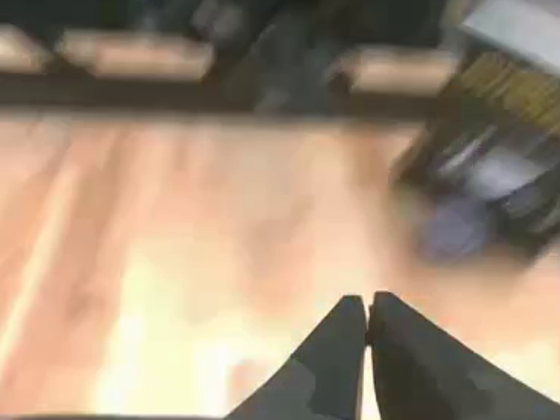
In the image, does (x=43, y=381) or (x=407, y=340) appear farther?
(x=43, y=381)

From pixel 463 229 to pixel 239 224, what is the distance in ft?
0.71

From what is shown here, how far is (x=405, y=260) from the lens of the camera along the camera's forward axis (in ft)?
1.55

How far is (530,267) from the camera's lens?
479mm

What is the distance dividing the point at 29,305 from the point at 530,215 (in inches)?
17.79

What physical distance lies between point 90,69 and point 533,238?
549 mm

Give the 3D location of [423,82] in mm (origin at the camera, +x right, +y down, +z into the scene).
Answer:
(204, -179, 692)

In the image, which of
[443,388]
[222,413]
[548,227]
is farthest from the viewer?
[548,227]

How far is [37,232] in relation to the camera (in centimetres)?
47.3

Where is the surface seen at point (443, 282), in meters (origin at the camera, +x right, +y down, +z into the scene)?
(0.155, 0.069, 0.458)

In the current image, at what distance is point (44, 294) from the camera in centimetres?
42.5

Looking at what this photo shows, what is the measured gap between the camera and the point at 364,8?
1.441 ft

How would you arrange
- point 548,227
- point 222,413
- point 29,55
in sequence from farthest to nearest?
point 29,55, point 548,227, point 222,413

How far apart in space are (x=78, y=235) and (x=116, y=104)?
0.21 m

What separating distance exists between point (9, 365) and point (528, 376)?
40.7 cm

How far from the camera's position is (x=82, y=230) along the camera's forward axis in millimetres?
478

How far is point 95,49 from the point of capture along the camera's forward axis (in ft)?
2.21

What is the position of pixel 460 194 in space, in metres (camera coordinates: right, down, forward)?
(0.187, -0.017, 0.502)

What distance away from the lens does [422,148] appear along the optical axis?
52.7cm

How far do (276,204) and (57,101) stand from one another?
307 mm

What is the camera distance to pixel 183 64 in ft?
2.17

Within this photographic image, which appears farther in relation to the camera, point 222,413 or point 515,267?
point 515,267

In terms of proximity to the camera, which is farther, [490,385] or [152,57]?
[152,57]
